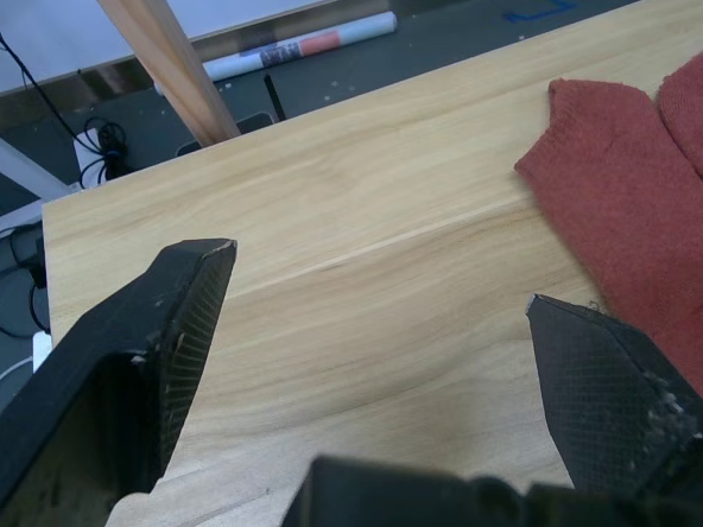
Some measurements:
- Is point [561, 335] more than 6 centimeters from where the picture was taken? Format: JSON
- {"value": true}
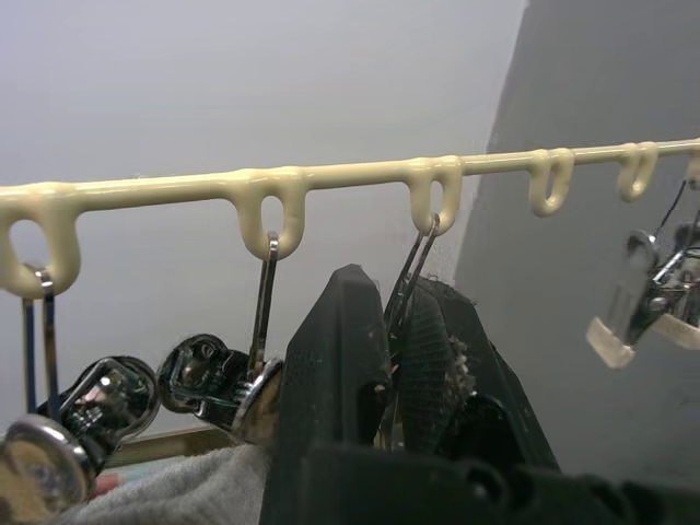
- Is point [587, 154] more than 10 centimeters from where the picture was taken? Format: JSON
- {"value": true}
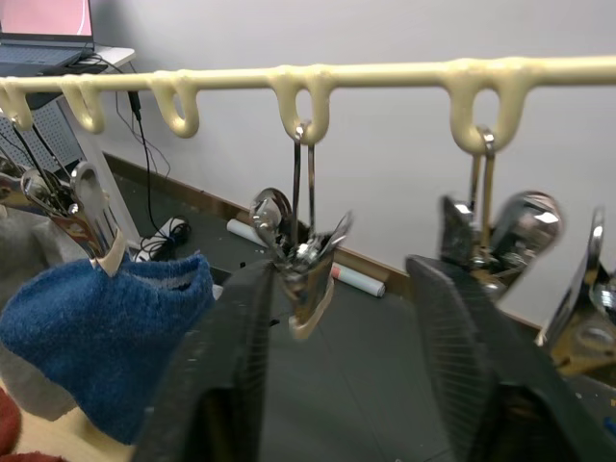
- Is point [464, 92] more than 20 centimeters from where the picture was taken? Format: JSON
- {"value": false}
